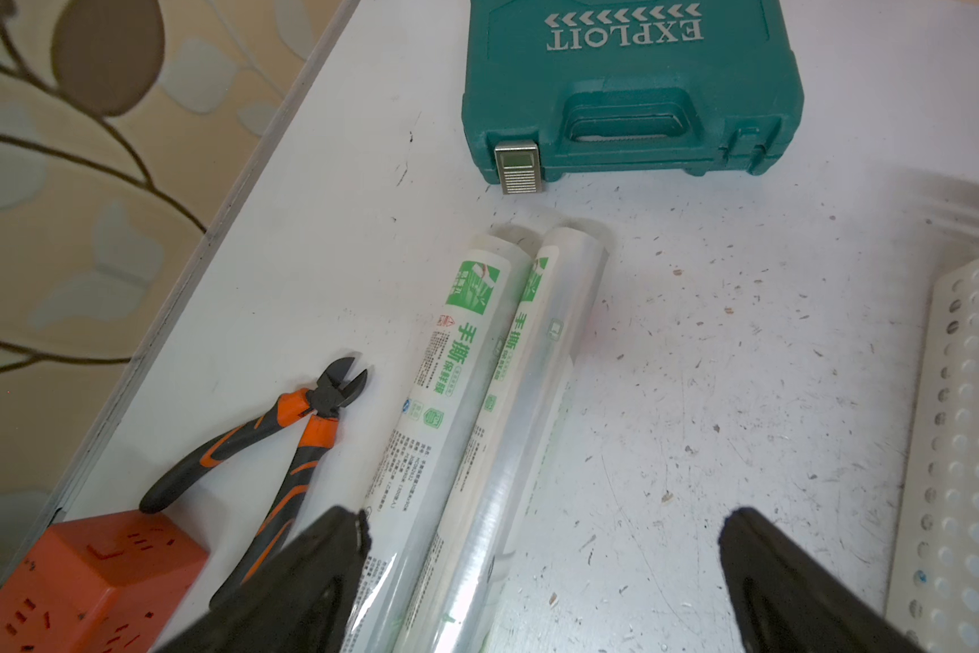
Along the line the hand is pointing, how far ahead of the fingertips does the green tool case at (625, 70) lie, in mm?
259 millimeters ahead.
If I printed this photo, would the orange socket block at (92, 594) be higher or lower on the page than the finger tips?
In the photo, the orange socket block at (92, 594) appears lower than the finger tips.
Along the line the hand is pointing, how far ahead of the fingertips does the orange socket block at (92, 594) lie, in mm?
52 millimeters ahead.
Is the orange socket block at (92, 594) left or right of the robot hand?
It's left for the orange socket block at (92, 594).
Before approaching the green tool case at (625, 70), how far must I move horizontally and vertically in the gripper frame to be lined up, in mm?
Shift 60 millimeters right and 110 millimeters up.
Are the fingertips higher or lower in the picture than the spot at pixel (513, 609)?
The fingertips are higher in the picture.
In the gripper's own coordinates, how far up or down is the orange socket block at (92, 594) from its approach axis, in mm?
It's 126 millimeters down.
